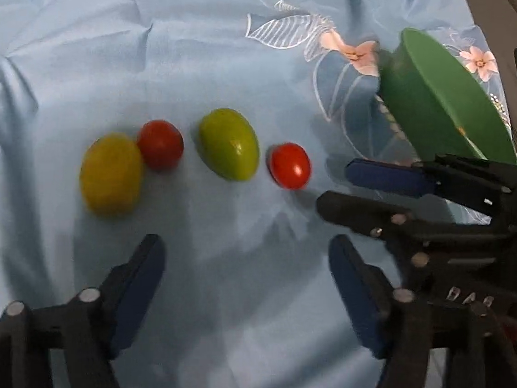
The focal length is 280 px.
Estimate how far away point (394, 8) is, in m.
0.510
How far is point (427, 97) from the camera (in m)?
0.190
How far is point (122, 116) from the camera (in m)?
0.167
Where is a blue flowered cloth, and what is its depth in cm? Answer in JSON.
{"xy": [96, 8], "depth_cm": 16.9}
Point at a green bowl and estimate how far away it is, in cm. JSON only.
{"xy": [435, 99], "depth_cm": 18.4}
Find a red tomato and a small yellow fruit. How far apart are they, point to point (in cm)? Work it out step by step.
Red tomato: at (159, 141), depth ≈ 14.7 cm
Small yellow fruit: at (111, 174), depth ≈ 12.1 cm
Gap across the image ≈ 2.4 cm
Depth gap = 14.7 - 12.1 = 2.6 cm
Distance = √(gap across the image² + depth gap²) = √(2.4² + 2.6²) = 3.5 cm
